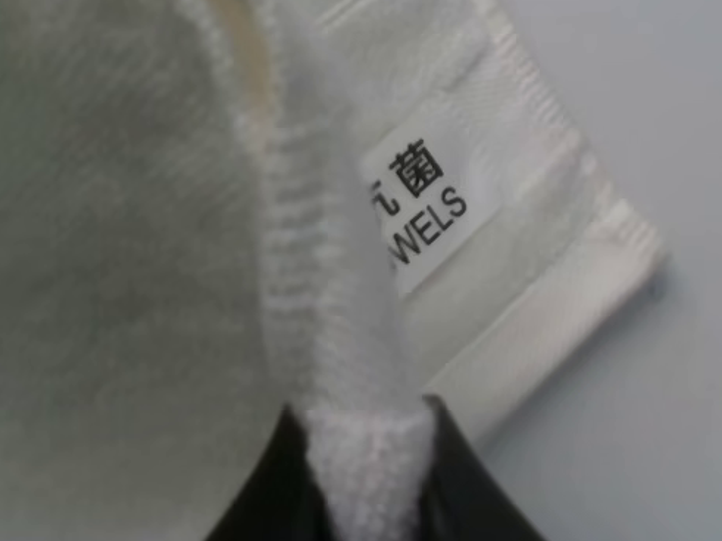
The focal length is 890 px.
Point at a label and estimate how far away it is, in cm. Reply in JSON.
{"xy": [427, 175], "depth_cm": 20.1}
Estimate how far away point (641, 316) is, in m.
0.218
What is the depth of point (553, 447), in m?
0.209
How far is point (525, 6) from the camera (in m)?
0.212
